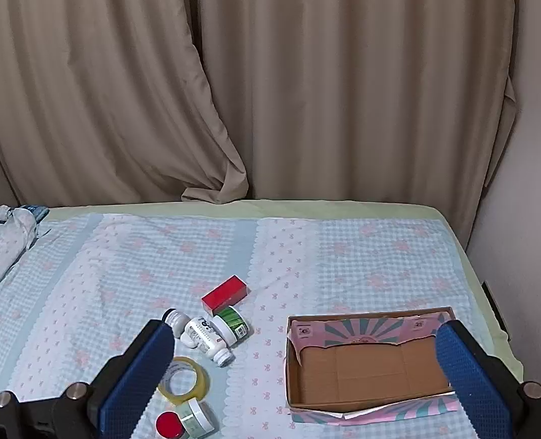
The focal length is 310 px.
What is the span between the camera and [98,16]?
2.343 ft

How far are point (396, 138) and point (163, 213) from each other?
30.88 inches

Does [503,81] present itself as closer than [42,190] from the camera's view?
Yes

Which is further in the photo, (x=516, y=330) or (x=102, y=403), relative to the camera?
(x=516, y=330)

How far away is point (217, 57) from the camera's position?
2.598 feet

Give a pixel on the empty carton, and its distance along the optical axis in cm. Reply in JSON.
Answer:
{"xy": [367, 370], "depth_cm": 49.6}

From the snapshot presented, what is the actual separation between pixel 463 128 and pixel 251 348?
84.2 cm

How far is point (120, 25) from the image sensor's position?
73.9 centimetres

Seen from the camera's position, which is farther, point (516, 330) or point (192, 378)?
point (516, 330)

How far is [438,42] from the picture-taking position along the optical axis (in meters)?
0.664

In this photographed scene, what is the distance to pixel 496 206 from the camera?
0.765 m

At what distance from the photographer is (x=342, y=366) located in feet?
1.674

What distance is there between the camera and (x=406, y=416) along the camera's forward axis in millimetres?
405

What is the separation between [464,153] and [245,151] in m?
0.700

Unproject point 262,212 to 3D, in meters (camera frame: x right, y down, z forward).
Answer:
(-0.025, -0.021, 0.945)

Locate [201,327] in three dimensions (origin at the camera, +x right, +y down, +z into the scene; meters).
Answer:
(-0.138, 0.207, 0.566)

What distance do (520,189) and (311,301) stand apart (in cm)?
64.9

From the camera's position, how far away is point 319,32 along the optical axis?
2.353 feet
